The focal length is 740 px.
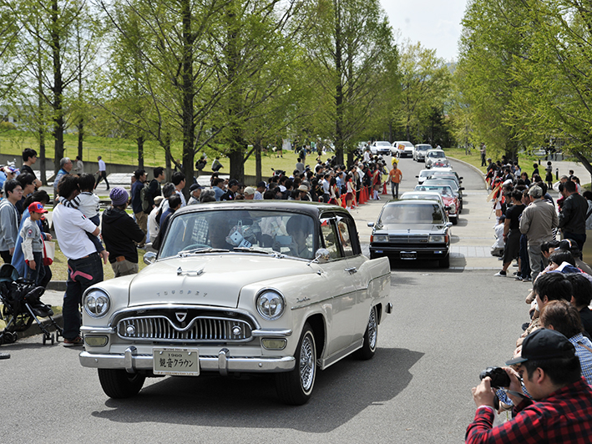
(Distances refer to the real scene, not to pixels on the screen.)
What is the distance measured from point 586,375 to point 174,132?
1782 cm

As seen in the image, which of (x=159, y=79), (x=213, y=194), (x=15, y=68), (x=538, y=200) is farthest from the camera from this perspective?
(x=15, y=68)

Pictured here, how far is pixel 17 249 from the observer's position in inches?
408

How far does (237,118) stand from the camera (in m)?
18.7

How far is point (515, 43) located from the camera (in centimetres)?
2764

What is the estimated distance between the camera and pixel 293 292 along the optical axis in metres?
6.39

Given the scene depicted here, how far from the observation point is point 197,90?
18.1 m

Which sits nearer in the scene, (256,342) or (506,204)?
(256,342)

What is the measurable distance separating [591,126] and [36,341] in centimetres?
1254

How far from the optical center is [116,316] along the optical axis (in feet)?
21.1

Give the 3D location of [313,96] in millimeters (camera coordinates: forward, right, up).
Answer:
(36620, 866, 6203)

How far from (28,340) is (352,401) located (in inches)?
212

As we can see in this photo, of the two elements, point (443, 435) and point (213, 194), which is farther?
point (213, 194)

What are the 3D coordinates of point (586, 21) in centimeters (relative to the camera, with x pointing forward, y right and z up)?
(1648, 647, 447)

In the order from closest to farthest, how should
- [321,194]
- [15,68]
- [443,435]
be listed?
[443,435]
[15,68]
[321,194]

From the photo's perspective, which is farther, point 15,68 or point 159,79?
point 15,68

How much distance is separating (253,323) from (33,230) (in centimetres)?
521

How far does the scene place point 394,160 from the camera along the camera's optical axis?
38.7 metres

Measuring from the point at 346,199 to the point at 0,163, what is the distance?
31632mm

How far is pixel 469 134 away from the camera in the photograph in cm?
6497

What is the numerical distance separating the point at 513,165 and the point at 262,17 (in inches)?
1104

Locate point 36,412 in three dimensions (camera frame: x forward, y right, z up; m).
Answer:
(6.28, -2.19, -1.61)

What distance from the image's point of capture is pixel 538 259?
14806mm
